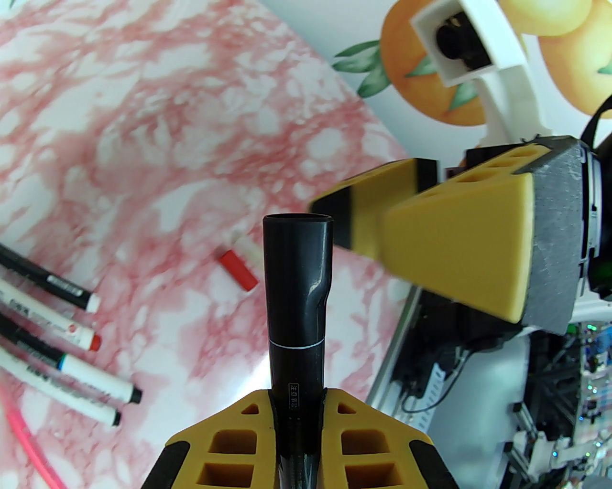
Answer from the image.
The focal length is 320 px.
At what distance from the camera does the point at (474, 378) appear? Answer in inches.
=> 18.9 in
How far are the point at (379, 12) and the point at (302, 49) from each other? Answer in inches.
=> 6.1 in
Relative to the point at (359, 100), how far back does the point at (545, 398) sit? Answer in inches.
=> 64.5 in
